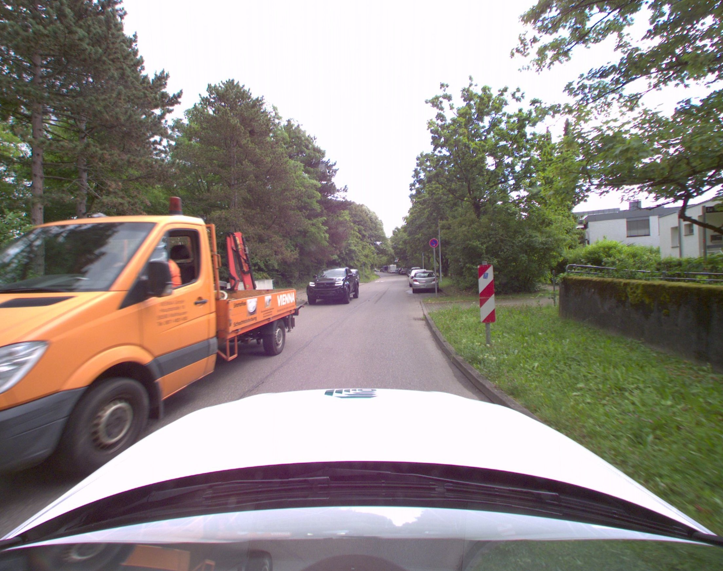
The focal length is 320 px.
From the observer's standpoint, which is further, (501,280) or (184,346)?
(501,280)

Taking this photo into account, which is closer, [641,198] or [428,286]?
[641,198]

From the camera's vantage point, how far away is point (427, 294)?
18.8 metres

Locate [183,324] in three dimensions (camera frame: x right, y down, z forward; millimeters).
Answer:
(-1937, 413, 3383)

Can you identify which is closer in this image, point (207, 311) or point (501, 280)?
point (207, 311)

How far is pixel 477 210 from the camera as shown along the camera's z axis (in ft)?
59.2

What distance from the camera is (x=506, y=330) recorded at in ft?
21.5

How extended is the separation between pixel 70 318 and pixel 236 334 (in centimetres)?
218

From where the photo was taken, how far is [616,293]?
233 inches

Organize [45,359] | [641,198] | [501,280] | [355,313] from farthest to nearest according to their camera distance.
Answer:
[501,280] → [355,313] → [641,198] → [45,359]

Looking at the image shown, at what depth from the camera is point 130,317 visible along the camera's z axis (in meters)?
2.74

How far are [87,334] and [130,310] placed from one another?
372 millimetres

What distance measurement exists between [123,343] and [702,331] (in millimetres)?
6590

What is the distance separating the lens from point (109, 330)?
99.9 inches

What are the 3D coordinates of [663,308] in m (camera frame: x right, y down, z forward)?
(4.39, 0.32, 4.88)

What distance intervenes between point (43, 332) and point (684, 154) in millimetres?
7919

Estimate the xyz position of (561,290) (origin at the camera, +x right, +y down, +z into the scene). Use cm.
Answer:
(471, 9, 777)

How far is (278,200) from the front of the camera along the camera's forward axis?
52.7 feet

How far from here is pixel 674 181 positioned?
610cm

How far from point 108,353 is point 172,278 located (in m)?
0.91

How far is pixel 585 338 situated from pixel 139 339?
6.55 meters

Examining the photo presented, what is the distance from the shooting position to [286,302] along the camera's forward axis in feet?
20.7

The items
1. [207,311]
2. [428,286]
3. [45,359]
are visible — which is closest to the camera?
[45,359]
